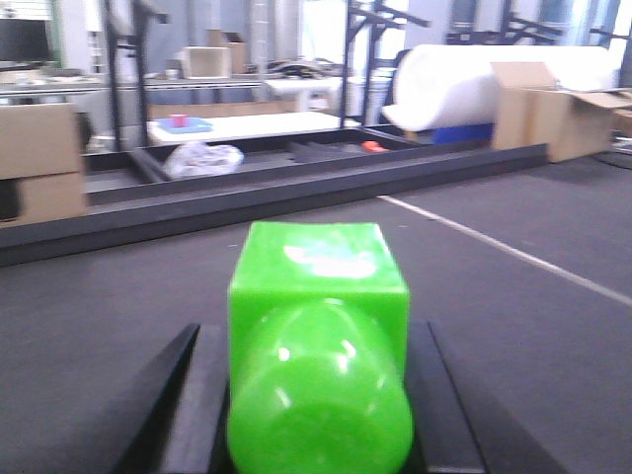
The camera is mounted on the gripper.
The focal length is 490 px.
| the surface at [326, 197] depth | 1.21 m |
| less depth (the surface at [547, 284] vs the surface at [429, 179]) | the surface at [547, 284] |
| range to the surface at [482, 58] | 1.85 m |
| Euclidean distance the surface at [482, 58] to the surface at [547, 284] | 1.23 m |
| the surface at [271, 359] depth value | 0.09 m |
| depth order the surface at [373, 147] vs the surface at [241, 455] - farther | the surface at [373, 147] |
